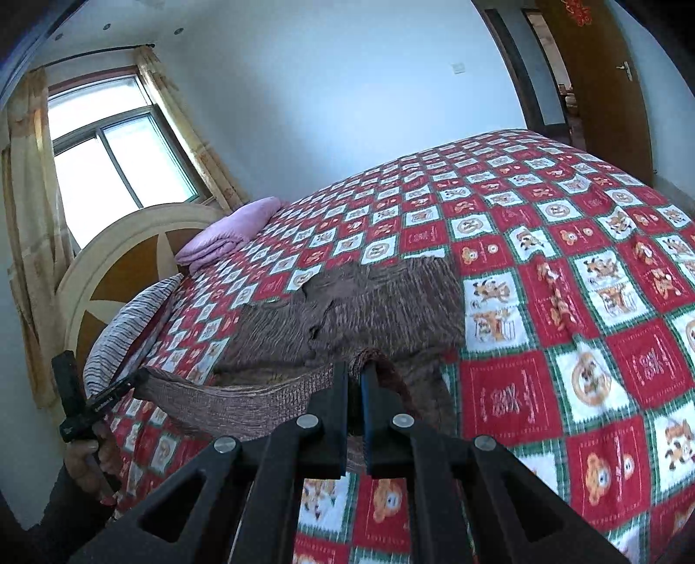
The distance from the camera to the spot at [170, 368] is 0.57m.
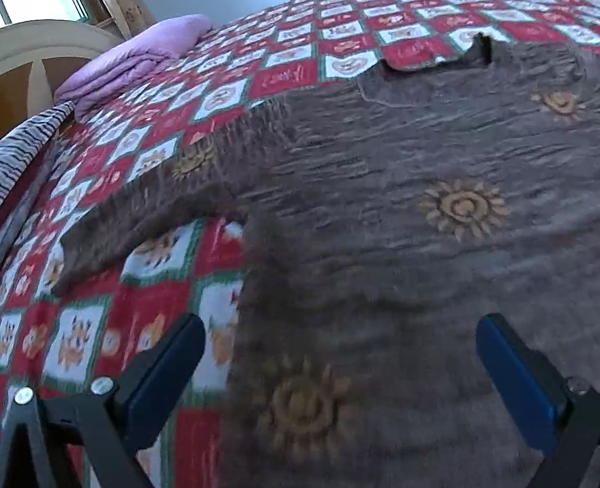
The distance from the camera to the spot at [278, 24] is 0.70m.
